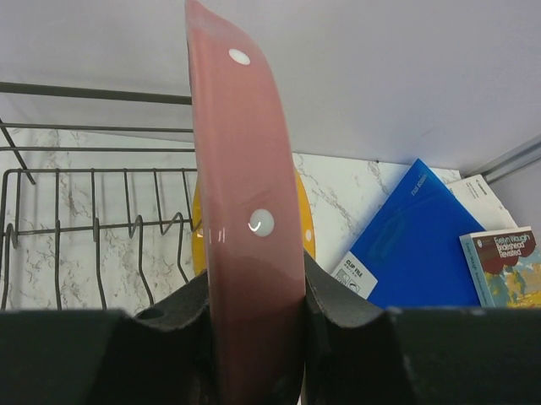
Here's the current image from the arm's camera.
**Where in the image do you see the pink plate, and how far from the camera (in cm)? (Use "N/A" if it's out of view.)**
(249, 219), 8 cm

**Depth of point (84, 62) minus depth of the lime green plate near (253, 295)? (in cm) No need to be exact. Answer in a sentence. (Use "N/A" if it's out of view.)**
N/A

